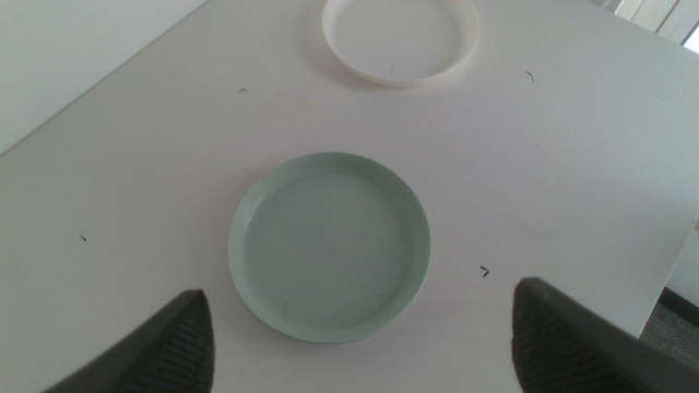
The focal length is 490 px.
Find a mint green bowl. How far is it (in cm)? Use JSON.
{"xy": [329, 238], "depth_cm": 48.7}
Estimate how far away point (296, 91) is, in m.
0.594
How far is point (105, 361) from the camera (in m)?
0.085
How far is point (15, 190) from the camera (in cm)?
52.6
